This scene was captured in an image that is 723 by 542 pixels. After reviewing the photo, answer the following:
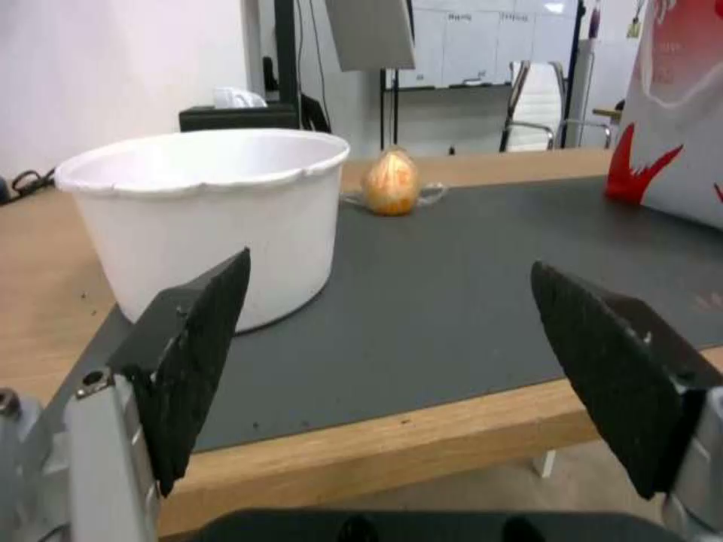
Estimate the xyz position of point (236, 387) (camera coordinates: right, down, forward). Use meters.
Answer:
(-0.079, 0.055, 0.232)

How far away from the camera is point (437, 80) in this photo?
112.17 inches

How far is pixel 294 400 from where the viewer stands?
22.4 centimetres

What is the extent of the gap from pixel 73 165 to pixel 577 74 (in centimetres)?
372.2

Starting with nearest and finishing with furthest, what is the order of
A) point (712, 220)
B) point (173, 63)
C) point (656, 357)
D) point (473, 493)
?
1. point (656, 357)
2. point (712, 220)
3. point (173, 63)
4. point (473, 493)

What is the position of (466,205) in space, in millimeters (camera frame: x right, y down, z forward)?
(152, -73, 526)

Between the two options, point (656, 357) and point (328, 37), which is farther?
point (328, 37)

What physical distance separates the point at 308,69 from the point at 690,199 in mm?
2727

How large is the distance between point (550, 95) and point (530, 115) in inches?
8.95

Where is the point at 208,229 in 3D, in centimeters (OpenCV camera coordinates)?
(-9.7, -2.0, 23.2)

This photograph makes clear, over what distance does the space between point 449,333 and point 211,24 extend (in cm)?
68.2

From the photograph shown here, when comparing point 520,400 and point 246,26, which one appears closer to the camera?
point 520,400

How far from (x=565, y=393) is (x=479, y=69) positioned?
3.07 m

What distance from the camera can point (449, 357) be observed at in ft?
0.84

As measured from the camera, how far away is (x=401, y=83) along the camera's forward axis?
2.80m

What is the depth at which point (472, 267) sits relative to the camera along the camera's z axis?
36.3cm

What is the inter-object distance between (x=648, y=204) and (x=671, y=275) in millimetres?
191

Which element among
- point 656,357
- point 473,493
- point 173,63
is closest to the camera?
point 656,357

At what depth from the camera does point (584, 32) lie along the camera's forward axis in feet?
10.10

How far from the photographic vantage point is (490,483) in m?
1.14

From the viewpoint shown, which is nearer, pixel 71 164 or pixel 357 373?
pixel 357 373

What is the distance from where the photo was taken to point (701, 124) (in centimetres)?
40.5

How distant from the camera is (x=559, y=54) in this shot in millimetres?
3027
